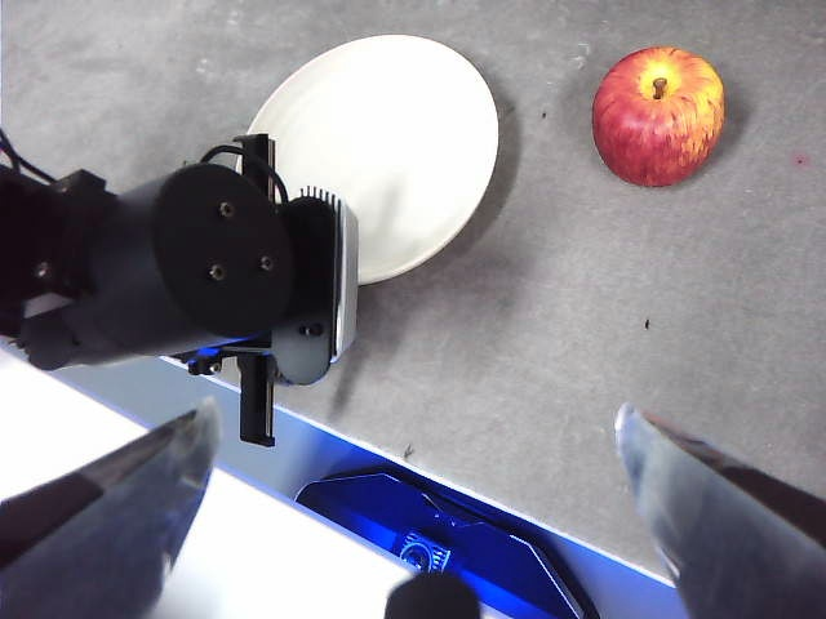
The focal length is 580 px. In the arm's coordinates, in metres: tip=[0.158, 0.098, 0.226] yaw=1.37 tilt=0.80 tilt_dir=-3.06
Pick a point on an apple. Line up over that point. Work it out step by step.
Apple: at (658, 102)
Where the gripper would land: (524, 497)
Error right in the picture ~ 0.089 m
Error up in the picture ~ 0.194 m
Picture right, in the arm's axes = (cos(yaw), sin(yaw)) = (cos(1.37), sin(1.37)) = (0.199, 0.980)
Picture up, in the arm's axes = (-sin(yaw), cos(yaw)) = (-0.980, 0.199)
Move = error right * picture right + error up * picture up = 0.089 * (0.199, 0.980) + 0.194 * (-0.980, 0.199) = (-0.172, 0.126) m
Goal = tip + move = (0.158, 0.098) + (-0.172, 0.126) = (-0.014, 0.224) m
Length of the move = sqrt((-0.172)**2 + 0.126**2) = 0.213 m
Lined up before moving (within 0.02 m)? 0.213 >= 0.02, so no
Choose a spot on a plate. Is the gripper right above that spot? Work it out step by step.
Plate: at (385, 123)
Where the gripper would land: (524, 497)
Error right in the picture ~ -0.089 m
Error up in the picture ~ 0.271 m
Picture right, in the arm's axes = (cos(yaw), sin(yaw)) = (cos(1.37), sin(1.37)) = (0.199, 0.980)
Picture up, in the arm's axes = (-sin(yaw), cos(yaw)) = (-0.980, 0.199)
Move = error right * picture right + error up * picture up = -0.089 * (0.199, 0.980) + 0.271 * (-0.980, 0.199) = (-0.283, -0.033) m
Goal = tip + move = (0.158, 0.098) + (-0.283, -0.033) = (-0.125, 0.065) m
Length of the move = sqrt((-0.283)**2 + (-0.033)**2) = 0.285 m
Lined up (within 0.02 m)? 0.285 >= 0.02, so no
